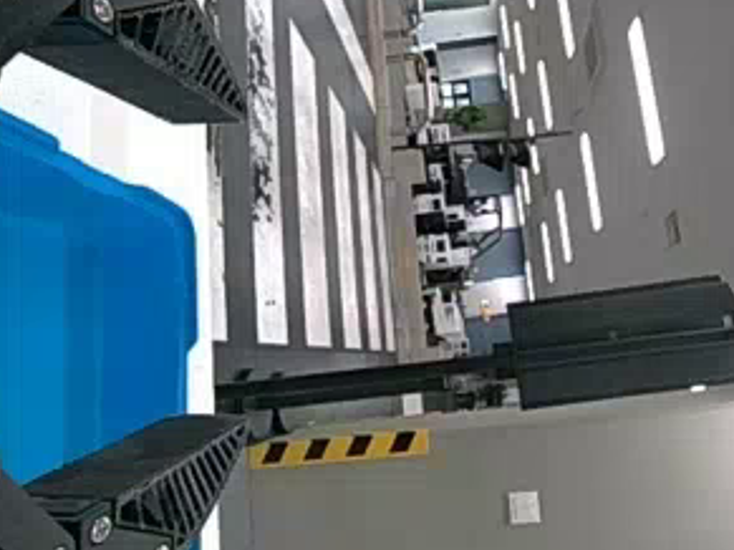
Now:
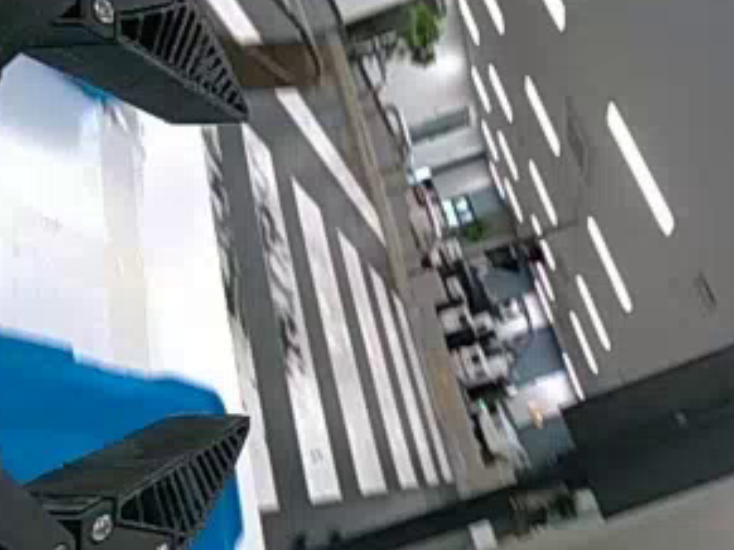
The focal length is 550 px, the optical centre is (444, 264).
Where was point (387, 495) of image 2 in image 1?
[331, 350]
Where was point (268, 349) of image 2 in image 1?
[239, 188]
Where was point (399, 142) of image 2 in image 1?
[411, 5]
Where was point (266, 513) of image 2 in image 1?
[216, 341]
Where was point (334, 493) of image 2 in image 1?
[281, 337]
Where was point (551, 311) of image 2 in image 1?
[523, 215]
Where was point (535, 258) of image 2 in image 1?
[522, 161]
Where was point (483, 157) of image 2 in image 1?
[493, 42]
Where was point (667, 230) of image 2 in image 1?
[655, 160]
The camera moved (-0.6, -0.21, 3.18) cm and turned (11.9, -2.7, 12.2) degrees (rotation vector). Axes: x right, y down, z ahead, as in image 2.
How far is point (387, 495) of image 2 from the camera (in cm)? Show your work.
In image 1: (331, 350)
Lens distortion: small
With the camera's turn undone = (331, 350) rotated by (-11.9, 2.7, -12.2) degrees = (386, 492)
Parallax in y = 492 - 495 = -3 px, too small to triangulate
Depth by eye: about 366.2 cm
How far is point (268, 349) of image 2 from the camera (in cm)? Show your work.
In image 1: (239, 188)
Lens distortion: small
With the camera's turn undone = (239, 188) rotated by (-11.9, 2.7, -12.2) degrees = (269, 344)
Parallax in y = 344 - 349 = -5 px, too small to triangulate
Depth by eye: about 262.6 cm
